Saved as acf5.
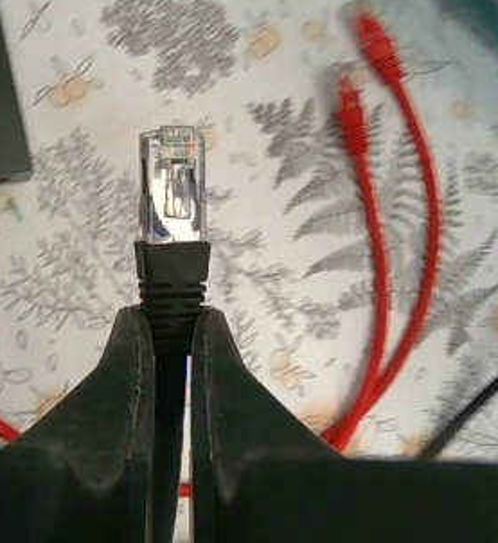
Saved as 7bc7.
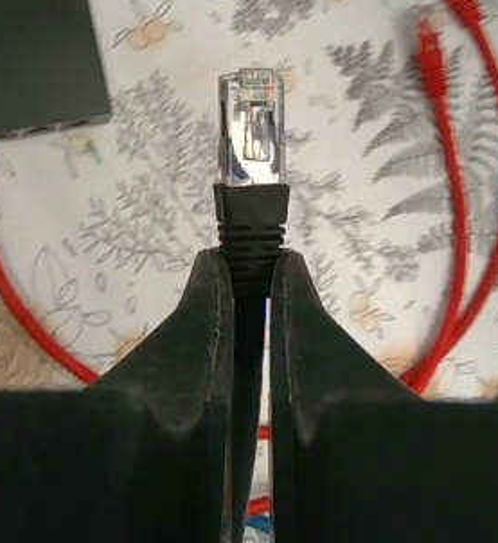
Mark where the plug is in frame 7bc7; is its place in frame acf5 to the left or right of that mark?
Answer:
Left
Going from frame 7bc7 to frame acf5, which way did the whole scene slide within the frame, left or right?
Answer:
Left
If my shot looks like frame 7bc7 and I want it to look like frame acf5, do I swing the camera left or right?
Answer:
Right
